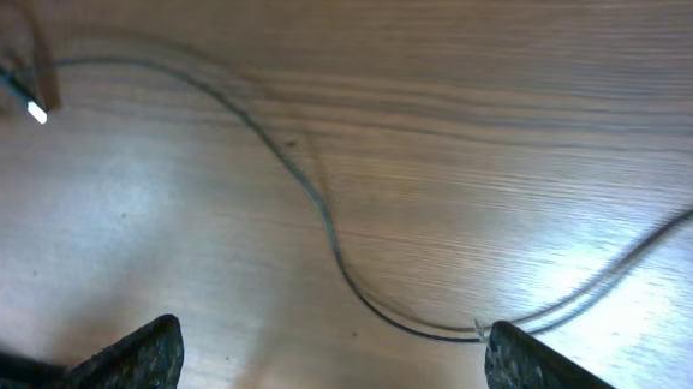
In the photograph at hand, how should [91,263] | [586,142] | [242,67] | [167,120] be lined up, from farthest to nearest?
[91,263] > [167,120] > [242,67] > [586,142]

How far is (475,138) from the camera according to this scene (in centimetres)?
21.7

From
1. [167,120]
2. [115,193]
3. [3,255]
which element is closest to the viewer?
[167,120]

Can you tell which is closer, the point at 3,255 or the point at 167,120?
the point at 167,120

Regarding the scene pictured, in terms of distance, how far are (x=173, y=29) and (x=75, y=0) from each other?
2.81 inches

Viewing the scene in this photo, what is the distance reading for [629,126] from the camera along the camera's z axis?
19.6 centimetres

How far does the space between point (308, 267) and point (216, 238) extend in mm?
75

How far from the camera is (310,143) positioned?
9.57 inches

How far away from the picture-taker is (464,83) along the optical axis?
0.676 feet

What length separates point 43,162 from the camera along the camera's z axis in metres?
0.309

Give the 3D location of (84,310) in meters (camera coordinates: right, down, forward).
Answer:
(-0.265, 0.117, 0.384)

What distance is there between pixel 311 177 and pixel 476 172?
10.1 cm

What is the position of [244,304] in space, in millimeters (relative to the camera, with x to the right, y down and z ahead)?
(-85, 91, 321)

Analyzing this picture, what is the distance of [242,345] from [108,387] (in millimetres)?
302

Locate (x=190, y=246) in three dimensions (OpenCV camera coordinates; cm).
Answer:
(-12.5, 4.2, 30.8)

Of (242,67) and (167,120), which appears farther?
(167,120)

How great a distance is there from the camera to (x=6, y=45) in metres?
0.268

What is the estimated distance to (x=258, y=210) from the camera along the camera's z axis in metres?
0.276

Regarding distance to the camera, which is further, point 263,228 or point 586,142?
point 263,228

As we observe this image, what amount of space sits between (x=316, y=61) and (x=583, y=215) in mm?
173

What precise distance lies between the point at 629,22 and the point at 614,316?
0.559 ft

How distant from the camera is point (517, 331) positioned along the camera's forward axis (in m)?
0.084

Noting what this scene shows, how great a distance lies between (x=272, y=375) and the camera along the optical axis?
1.155 feet
